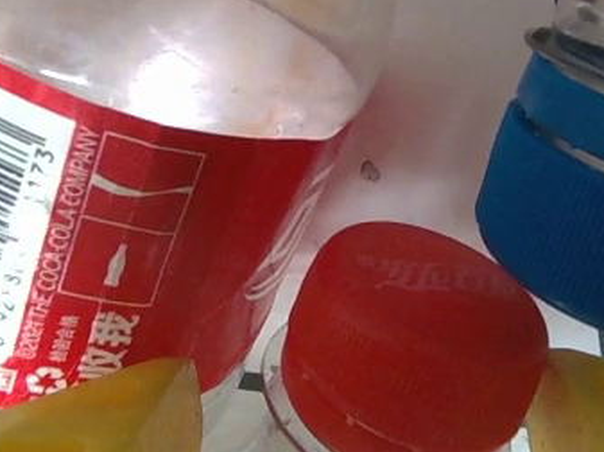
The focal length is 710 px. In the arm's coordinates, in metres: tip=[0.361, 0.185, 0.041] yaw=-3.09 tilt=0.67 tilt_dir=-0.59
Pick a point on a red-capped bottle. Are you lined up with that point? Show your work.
Red-capped bottle: pixel (411, 347)
Spot straight below the gripper: (361, 390)
Gap right in the image ≈ 0.013 m
Gap up in the image ≈ 0.011 m
Image right, in the arm's axes = (cos(yaw), sin(yaw)) = (cos(-3.09), sin(-3.09)) = (-0.999, -0.052)
Image up, in the arm's axes = (-sin(yaw), cos(yaw)) = (0.052, -0.999)
Move = gap right × image right + gap up × image up = 0.013 × (-0.999, -0.052) + 0.011 × (0.052, -0.999) = (-0.012, -0.012) m
New position = tip + move = (0.361, 0.185) + (-0.012, -0.012) = (0.349, 0.173) m
Length of the move = √((-0.012)² + (-0.012)²) = 0.017 m
Lined up (within 0.02 m)? 0.017 < 0.02, so yes
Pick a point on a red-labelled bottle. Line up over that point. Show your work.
Red-labelled bottle: pixel (112, 158)
Spot straight below the gripper: (361, 390)
Gap right in the image ≈ -0.010 m
Gap up in the image ≈ 0.034 m
Image right, in the arm's axes = (cos(yaw), sin(yaw)) = (cos(-3.09), sin(-3.09)) = (-0.999, -0.052)
Image up, in the arm's axes = (-sin(yaw), cos(yaw)) = (0.052, -0.999)
Move = gap right × image right + gap up × image up = -0.010 × (-0.999, -0.052) + 0.034 × (0.052, -0.999) = (0.012, -0.033) m
New position = tip + move = (0.361, 0.185) + (0.012, -0.033) = (0.373, 0.152) m
Length of the move = √(0.012² + (-0.033)²) = 0.035 m
Lined up already (within 0.02 m)? 0.035 ≥ 0.02, so no
